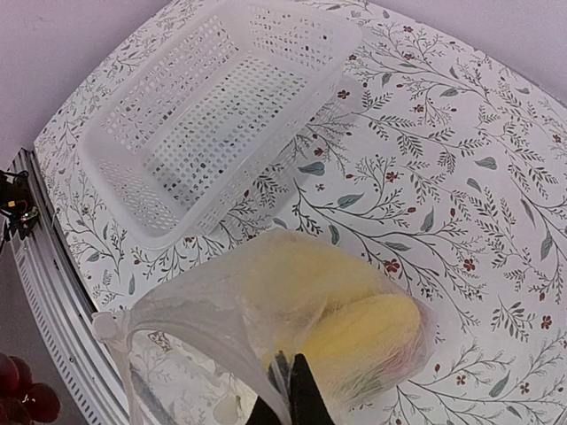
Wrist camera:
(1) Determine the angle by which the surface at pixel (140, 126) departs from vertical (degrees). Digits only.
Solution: 1
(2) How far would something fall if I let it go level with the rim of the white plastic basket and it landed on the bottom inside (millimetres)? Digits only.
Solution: 101
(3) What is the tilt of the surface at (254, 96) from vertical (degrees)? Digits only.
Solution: 90
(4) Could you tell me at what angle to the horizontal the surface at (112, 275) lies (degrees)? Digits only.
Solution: 0
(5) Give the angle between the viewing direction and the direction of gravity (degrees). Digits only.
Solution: 24
